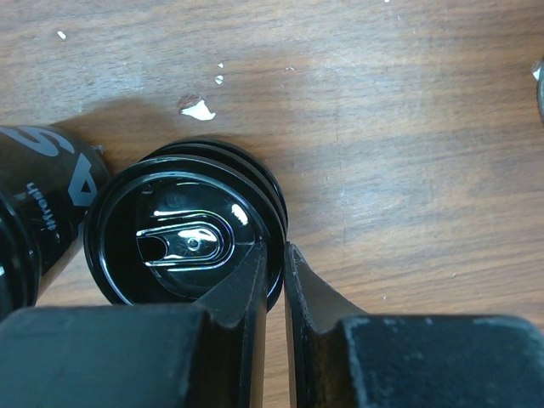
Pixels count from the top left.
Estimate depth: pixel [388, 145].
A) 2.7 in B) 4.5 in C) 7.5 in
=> C)
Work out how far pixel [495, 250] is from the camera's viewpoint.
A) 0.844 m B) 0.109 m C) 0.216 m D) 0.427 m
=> C)
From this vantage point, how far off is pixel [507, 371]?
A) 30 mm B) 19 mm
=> A)
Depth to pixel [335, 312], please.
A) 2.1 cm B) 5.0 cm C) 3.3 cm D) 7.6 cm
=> D)
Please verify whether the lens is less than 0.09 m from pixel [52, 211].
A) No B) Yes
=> A)
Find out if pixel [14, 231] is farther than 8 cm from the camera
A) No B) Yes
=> B)
